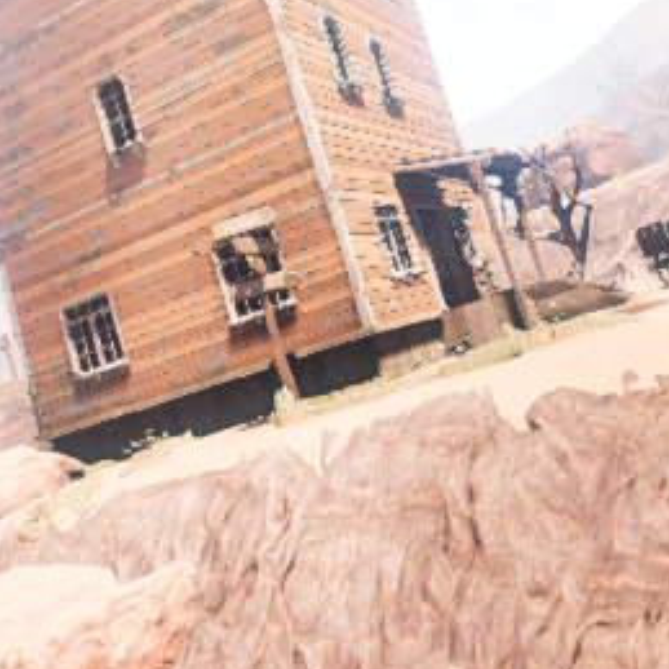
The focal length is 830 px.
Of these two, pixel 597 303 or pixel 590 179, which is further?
pixel 590 179

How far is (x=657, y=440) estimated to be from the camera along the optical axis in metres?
6.42

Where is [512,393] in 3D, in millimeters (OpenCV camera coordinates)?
(1709, 530, 7807)

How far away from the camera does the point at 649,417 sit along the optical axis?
6.63m

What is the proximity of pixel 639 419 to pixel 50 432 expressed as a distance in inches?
556

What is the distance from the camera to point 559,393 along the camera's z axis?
744 centimetres

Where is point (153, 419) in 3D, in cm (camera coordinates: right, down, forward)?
(-343, 154, 1703)

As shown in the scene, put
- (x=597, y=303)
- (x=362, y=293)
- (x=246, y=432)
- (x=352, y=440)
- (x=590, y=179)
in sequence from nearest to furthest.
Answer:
(x=352, y=440) < (x=246, y=432) < (x=362, y=293) < (x=597, y=303) < (x=590, y=179)

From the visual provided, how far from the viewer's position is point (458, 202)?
19.9m

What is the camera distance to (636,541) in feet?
19.7

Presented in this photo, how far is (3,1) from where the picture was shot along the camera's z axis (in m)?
17.7

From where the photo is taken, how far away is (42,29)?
1723cm

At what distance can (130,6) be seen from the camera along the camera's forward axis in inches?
633

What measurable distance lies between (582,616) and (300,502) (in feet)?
10.9

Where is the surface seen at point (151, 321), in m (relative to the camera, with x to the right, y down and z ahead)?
(-3.47, -0.36, 16.66)

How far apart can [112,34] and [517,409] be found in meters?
12.6

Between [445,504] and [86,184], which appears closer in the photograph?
[445,504]

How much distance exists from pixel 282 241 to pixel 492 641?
9.80 metres

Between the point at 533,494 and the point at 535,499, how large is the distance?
0.05 metres

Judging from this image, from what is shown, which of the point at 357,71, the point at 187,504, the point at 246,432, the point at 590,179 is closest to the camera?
the point at 187,504

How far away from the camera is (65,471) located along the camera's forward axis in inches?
559

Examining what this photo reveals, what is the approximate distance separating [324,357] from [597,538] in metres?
9.13

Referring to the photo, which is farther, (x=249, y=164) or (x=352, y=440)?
(x=249, y=164)
